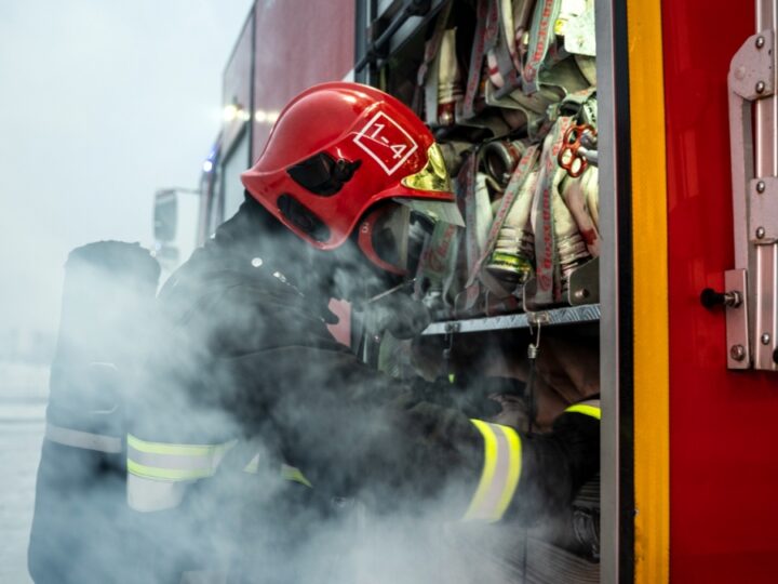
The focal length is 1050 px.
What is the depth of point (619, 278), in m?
1.230
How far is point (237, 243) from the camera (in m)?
1.595
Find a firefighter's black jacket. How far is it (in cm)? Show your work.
Location: (324, 392)
Endpoints: (162, 310), (564, 505)
Apparent size = sqrt((564 - 162)^2 + (505 - 310)^2) = 447 px
Physical size: about 59.7 cm
Depth = focal length * physical size / apparent size = 1050 * 59.7 / 447 = 140.2 cm
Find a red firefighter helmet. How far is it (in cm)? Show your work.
Location: (347, 164)
Endpoints: (241, 175), (442, 160)
Apparent size = sqrt((442 - 241)^2 + (175 - 160)^2) = 202 px
Physical size: about 31.7 cm
Depth = focal length * physical size / apparent size = 1050 * 31.7 / 202 = 164.8 cm
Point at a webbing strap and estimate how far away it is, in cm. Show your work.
Location: (548, 219)
Endpoints: (544, 303), (561, 117)
Apparent size = sqrt((561 - 544)^2 + (303 - 117)^2) = 187 px
Physical size: about 30.0 cm
Depth = focal length * physical size / apparent size = 1050 * 30.0 / 187 = 168.4 cm
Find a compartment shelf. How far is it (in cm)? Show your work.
Location: (519, 319)
Endpoints: (421, 332), (599, 313)
Apparent size = sqrt((599 - 421)^2 + (332 - 313)^2) = 179 px
Physical size: about 27.8 cm
Depth = focal length * physical size / apparent size = 1050 * 27.8 / 179 = 163.1 cm
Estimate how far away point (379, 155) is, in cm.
163.7
